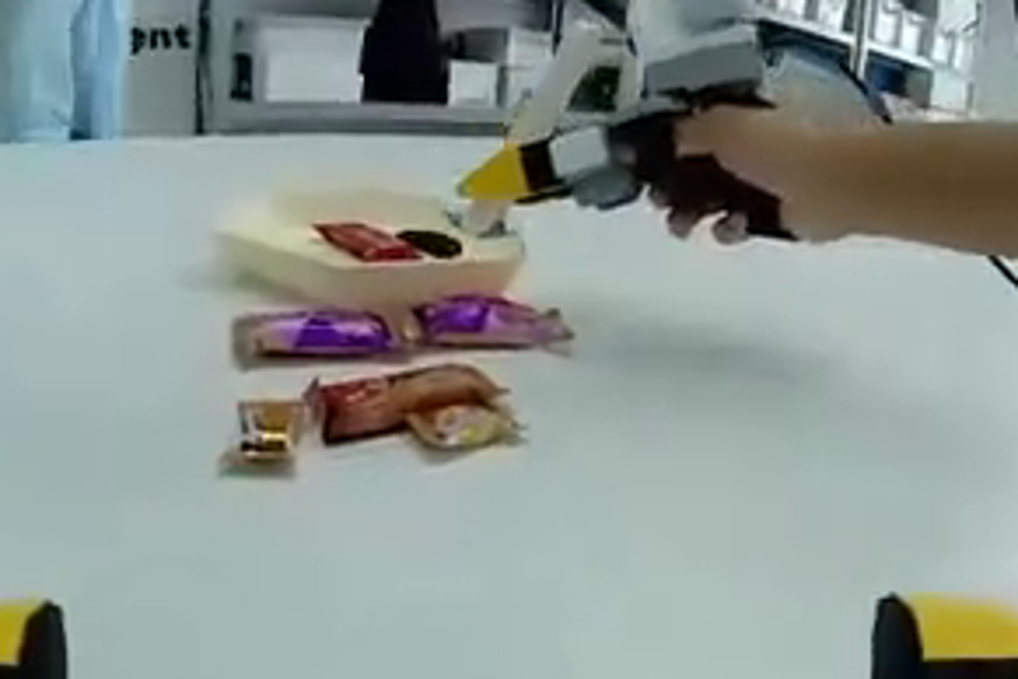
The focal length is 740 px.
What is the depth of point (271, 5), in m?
2.804
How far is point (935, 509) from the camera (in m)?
0.249
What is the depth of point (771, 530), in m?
0.239
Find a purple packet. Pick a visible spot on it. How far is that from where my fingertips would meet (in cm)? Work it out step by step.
Where the fingertips would meet: at (448, 570), depth ~ 12.4 cm
Purple packet: at (302, 334), depth ~ 34.4 cm
Ahead = object depth - fingertip depth = 34.4 - 12.4 = 22.0 cm
Right of the fingertips ~ -7.3 cm
Down from the fingertips ~ -2.8 cm
Straight-line distance = sqrt(ahead**2 + right**2 + down**2) = sqrt(22.0**2 + (-7.3)**2 + (-2.8)**2) = 23.3 cm
